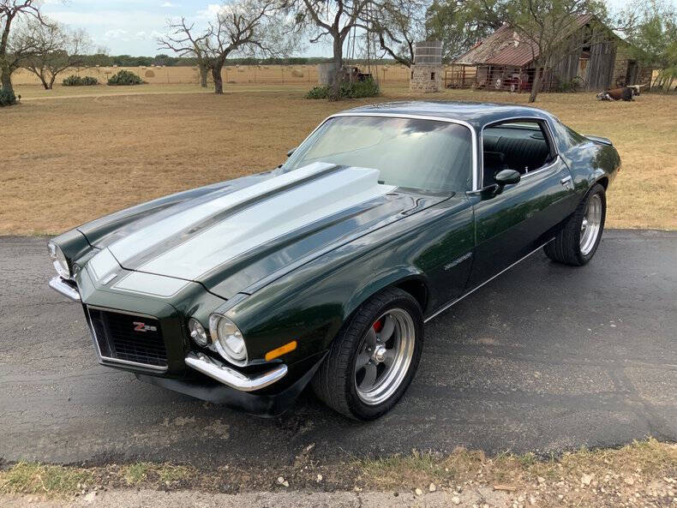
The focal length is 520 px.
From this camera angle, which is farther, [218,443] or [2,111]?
[2,111]

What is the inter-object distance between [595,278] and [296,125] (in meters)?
15.3

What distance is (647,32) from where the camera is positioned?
104ft

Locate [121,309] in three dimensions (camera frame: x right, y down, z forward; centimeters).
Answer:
(-99, 25, 235)

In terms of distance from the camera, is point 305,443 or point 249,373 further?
point 305,443

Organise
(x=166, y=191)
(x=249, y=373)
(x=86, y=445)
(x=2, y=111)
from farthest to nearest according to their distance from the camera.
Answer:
(x=2, y=111) → (x=166, y=191) → (x=86, y=445) → (x=249, y=373)

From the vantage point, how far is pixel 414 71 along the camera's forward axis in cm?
3756

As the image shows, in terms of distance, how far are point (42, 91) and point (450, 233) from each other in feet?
171

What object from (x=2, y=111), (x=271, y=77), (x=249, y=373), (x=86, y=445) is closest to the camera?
(x=249, y=373)

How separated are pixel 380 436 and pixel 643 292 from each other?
299cm

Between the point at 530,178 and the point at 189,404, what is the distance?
2867 mm

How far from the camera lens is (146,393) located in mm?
3051

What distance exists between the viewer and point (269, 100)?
31766mm

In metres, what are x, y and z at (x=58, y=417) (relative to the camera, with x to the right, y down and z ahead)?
(-1.54, 0.90, 2.85)

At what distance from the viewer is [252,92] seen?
40438mm

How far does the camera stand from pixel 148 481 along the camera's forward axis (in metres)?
2.39

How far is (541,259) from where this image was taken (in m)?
5.20

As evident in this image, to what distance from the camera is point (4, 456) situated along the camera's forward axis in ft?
8.43

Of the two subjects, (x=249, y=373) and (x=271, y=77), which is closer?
(x=249, y=373)

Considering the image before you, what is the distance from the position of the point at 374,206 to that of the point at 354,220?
24 cm

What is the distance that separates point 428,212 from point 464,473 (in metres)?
1.42

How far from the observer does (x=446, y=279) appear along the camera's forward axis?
3086mm

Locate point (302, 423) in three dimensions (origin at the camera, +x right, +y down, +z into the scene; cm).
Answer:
(-19, 91, 278)
